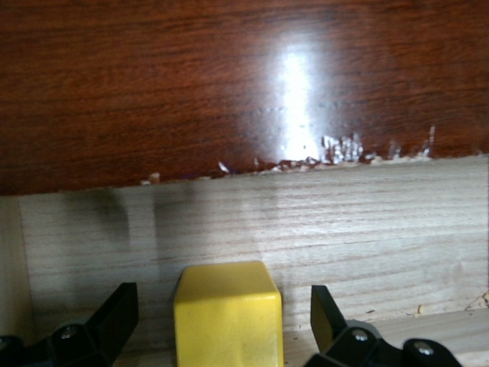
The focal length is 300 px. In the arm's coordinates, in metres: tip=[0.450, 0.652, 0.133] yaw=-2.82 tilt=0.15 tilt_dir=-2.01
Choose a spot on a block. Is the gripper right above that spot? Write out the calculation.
Block: pixel (226, 313)
Going straight down, the gripper lands at: (226, 292)
Error right in the image: about -0.002 m
Error up in the image: about 0.002 m
Image right, in the arm's axes = (cos(yaw), sin(yaw)) = (cos(-2.82), sin(-2.82)) = (-0.949, -0.316)
Image up, in the arm's axes = (-sin(yaw), cos(yaw)) = (0.316, -0.949)
Move = error right * image right + error up * image up = -0.002 * (-0.949, -0.316) + 0.002 * (0.316, -0.949) = (0.003, -0.001) m
Target = tip + move = (0.450, 0.652) + (0.003, -0.001) = (0.453, 0.651) m
Length of the move = sqrt(0.003^2 + (-0.001)^2) = 0.003 m
Lined up (within 0.02 m)? 0.003 < 0.02, so yes
